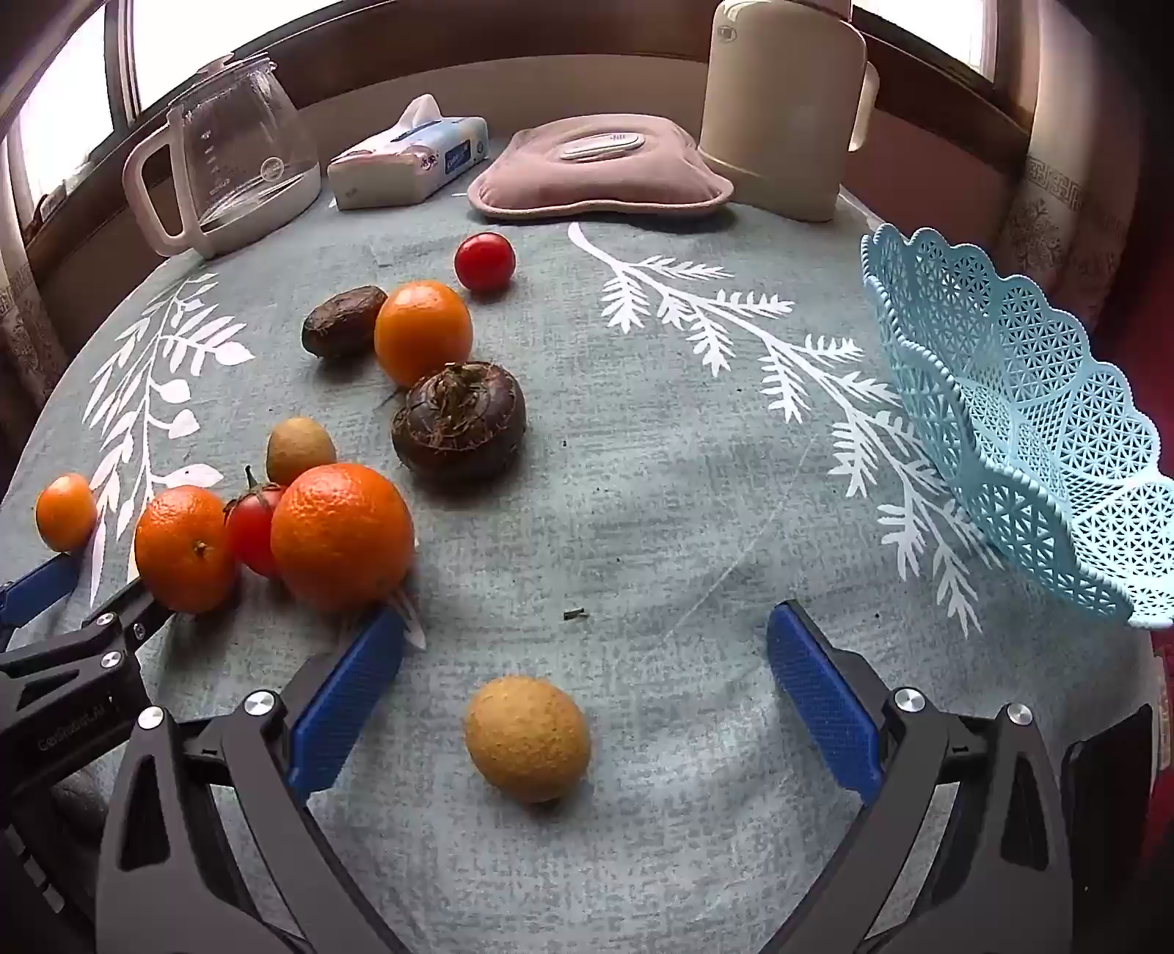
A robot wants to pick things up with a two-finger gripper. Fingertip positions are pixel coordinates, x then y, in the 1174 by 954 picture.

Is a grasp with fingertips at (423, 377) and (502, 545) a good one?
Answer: No

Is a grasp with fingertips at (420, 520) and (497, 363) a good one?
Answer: No

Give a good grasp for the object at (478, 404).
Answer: [[366, 465], [559, 399]]

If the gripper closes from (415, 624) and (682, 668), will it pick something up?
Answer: No

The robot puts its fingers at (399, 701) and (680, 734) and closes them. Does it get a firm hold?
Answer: Yes

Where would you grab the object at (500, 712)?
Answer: [[508, 838], [556, 640]]

